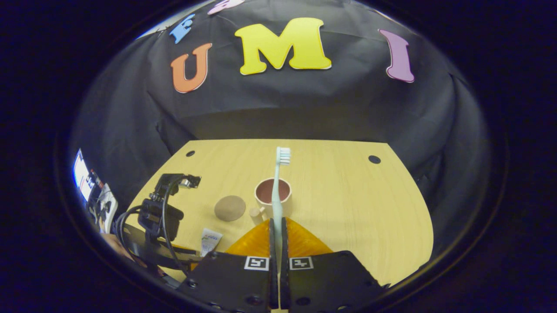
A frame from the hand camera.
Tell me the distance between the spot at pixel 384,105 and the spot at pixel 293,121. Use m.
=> 0.389
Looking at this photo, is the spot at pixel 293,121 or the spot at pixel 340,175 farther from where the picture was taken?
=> spot at pixel 293,121
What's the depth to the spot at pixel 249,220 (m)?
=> 0.313
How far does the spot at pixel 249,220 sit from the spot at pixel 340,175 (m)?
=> 0.303
